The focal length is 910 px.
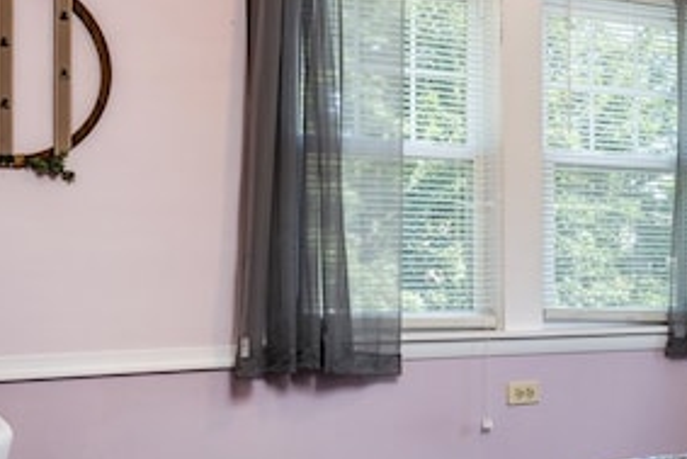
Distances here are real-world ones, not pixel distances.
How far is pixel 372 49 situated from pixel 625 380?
1444 mm

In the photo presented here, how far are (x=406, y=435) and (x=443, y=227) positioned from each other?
696 mm

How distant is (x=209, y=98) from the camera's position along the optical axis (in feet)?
9.15

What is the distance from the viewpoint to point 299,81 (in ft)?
9.04

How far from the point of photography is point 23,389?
102 inches

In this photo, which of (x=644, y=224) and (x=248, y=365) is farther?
(x=644, y=224)

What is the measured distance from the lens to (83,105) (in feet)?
8.80

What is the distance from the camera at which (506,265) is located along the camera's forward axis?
9.95 ft

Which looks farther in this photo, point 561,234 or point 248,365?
point 561,234

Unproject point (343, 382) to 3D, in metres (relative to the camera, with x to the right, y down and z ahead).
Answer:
(0.01, 0.48, 2.83)

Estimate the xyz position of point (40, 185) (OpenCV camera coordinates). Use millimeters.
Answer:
(-825, -117, 2640)

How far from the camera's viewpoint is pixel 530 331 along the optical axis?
9.94 feet

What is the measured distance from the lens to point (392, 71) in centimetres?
288

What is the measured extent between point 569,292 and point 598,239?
227 mm

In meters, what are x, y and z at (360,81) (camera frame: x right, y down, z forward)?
(0.06, -0.45, 2.84)

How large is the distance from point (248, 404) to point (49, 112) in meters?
1.00

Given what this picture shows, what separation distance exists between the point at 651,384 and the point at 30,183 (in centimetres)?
214

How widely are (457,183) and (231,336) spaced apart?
2.97ft

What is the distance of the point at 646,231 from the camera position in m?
3.24

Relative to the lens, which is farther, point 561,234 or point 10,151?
point 561,234

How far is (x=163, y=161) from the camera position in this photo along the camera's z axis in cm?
274
